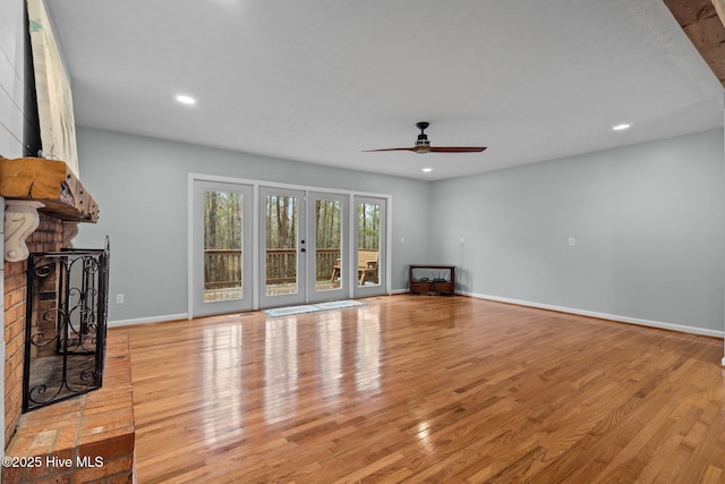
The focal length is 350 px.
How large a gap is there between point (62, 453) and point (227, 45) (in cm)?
243

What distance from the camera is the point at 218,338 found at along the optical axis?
3947 mm

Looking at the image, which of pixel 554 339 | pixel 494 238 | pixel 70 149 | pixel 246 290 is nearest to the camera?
pixel 70 149

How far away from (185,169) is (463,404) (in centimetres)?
448

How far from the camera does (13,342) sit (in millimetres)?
1354

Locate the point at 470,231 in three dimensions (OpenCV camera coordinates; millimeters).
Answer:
(2154, -203, 6938)

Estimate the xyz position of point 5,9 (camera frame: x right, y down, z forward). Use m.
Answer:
(-1.27, -0.82, 1.24)

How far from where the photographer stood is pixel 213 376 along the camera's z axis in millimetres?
2857

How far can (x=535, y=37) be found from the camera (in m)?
2.29

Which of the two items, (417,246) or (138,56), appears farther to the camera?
(417,246)

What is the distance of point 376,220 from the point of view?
6.96m

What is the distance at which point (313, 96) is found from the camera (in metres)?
3.27

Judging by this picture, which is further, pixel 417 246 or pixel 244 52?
pixel 417 246

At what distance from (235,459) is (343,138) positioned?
376cm

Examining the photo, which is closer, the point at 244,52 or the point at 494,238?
the point at 244,52

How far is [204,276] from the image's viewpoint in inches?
197

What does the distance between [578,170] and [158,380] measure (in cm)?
596

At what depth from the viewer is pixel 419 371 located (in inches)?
118

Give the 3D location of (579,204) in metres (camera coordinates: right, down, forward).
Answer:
(3.31, -0.57, 5.31)

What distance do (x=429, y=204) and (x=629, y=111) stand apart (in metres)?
4.40

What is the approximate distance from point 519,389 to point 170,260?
172 inches

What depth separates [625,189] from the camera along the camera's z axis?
4.82 meters

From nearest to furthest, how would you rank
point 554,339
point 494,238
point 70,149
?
point 70,149 → point 554,339 → point 494,238
